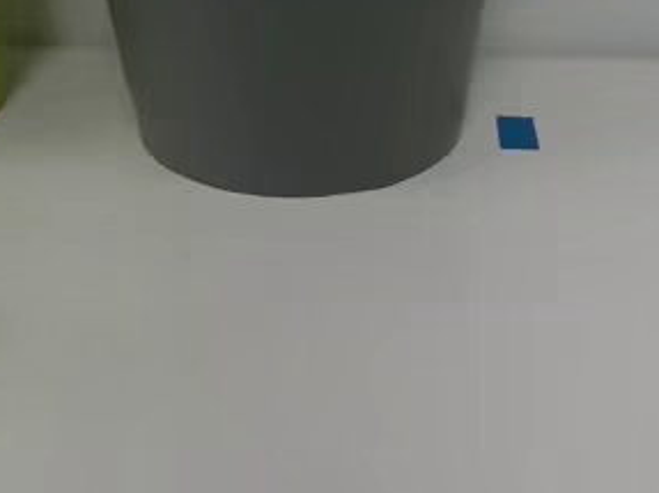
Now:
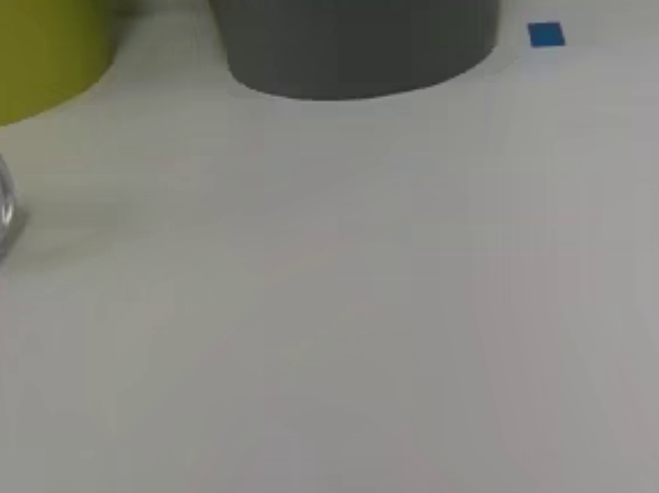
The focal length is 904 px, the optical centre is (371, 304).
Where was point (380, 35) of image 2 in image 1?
[324, 124]
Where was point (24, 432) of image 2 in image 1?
out of view
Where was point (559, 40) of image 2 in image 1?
[531, 141]
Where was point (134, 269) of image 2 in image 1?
out of view
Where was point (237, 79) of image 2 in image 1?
[150, 148]
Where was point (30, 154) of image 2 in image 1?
out of view
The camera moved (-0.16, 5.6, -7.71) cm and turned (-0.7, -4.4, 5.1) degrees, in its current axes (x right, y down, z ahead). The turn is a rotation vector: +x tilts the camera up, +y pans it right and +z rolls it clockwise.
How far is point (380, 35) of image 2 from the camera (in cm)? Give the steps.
Match in image 1: (324, 124)
Lens distortion: small
Corrected for the turn = (324, 124) rotated by (0.7, 4.4, -5.1) degrees = (377, 115)
Disparity in y = 115 - 35 = 80 px
Pixels from centre = 115 - 304 = -189 px
Depth = (focal length * move down - pixels from centre * move ahead) / disparity = (904 * 5.6 - (-189) * (-7.71)) / 80 = (5062.4 - 1457.19) / 80 = 3605.21 / 80 = 45.1 cm
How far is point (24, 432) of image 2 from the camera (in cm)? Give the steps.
Match in image 1: out of view, so can't triangulate
Depth ≈ 28.2 cm
